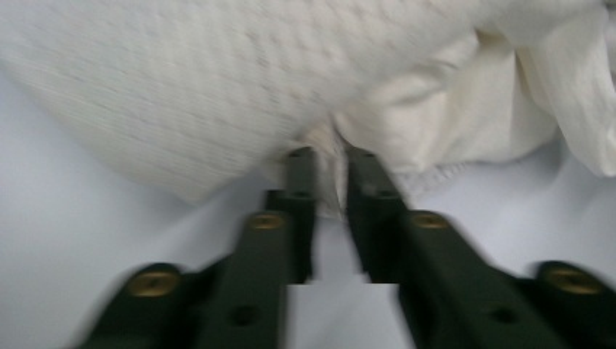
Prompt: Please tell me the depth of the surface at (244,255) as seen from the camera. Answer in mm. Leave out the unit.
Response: 63

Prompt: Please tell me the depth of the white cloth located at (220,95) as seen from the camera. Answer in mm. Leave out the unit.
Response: 88

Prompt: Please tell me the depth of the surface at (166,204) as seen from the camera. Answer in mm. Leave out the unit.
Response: 132

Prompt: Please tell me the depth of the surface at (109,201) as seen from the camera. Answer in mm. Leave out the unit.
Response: 128

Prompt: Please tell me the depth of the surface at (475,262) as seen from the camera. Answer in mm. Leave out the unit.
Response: 60

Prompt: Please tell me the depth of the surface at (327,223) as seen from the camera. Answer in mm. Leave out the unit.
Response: 134

